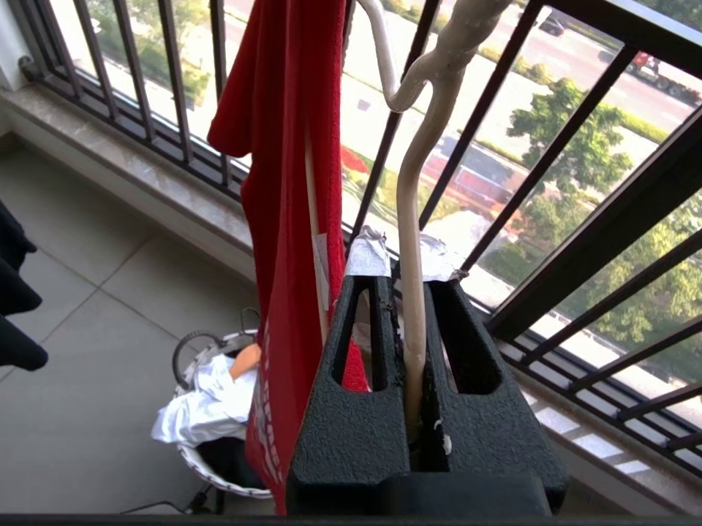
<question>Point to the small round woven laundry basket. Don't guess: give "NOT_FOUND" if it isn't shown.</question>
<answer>208,454</answer>
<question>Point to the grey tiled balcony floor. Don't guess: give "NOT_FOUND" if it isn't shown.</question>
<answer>68,365</answer>
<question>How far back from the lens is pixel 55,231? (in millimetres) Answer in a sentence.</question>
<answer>Pixel 55,231 lies at roughly 1272 mm from the camera.</answer>
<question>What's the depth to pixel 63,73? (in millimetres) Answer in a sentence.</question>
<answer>In this image, the depth of pixel 63,73 is roughly 1226 mm.</answer>
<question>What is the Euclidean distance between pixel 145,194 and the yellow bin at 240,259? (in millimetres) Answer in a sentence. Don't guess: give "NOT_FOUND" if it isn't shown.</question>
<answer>NOT_FOUND</answer>
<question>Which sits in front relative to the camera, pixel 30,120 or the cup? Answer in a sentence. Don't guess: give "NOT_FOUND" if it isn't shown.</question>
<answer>NOT_FOUND</answer>
